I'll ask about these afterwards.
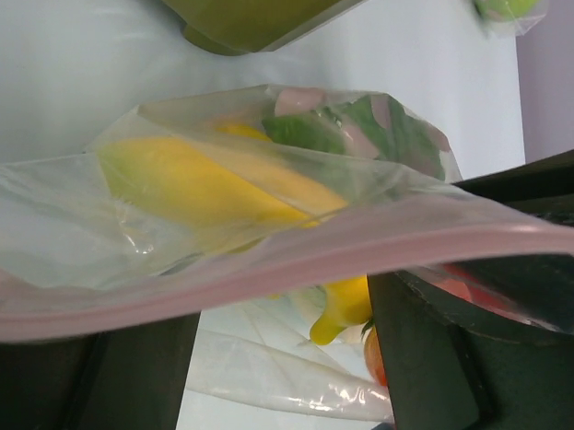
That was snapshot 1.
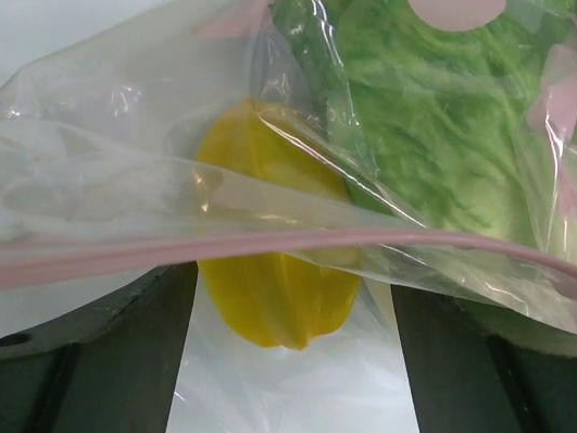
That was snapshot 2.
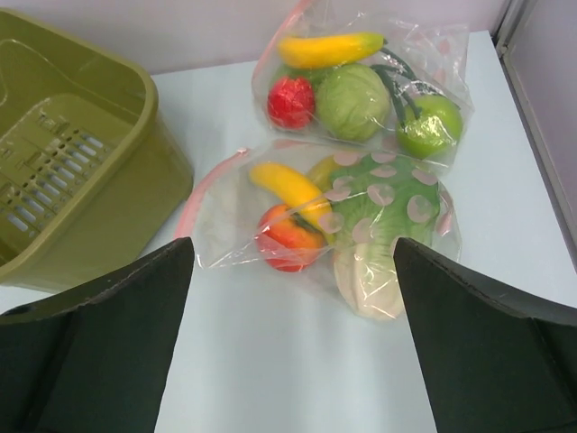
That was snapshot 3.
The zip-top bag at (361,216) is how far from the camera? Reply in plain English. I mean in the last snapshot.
Its depth is about 36.5 centimetres.
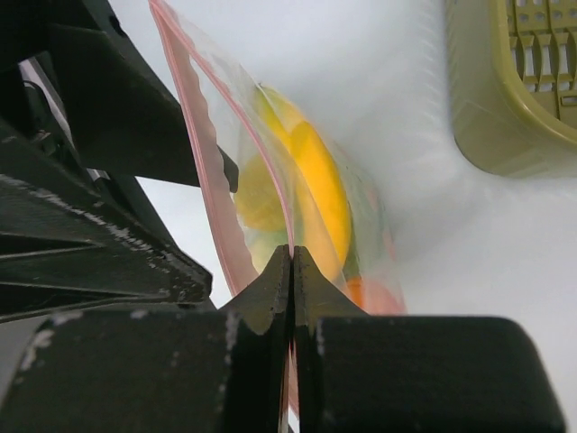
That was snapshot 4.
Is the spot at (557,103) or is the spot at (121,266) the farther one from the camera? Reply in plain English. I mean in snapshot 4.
The spot at (557,103) sits farther back.
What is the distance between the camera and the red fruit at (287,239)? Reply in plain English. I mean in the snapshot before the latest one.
Around 39.4 centimetres.
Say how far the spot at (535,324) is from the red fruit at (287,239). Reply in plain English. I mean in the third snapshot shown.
33.0 centimetres or so.
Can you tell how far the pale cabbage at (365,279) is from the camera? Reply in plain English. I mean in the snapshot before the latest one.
The pale cabbage at (365,279) sits about 35.7 centimetres away.
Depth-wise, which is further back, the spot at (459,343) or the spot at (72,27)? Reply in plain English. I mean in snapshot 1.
It would be the spot at (72,27).
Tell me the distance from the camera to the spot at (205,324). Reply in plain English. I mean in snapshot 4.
About 4.2 centimetres from the camera.
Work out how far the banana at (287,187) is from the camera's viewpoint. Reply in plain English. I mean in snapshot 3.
About 40.6 centimetres from the camera.
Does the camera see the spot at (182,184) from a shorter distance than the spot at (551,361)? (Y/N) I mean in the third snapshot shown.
N
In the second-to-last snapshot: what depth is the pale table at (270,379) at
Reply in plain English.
Depth: 40.8 centimetres.
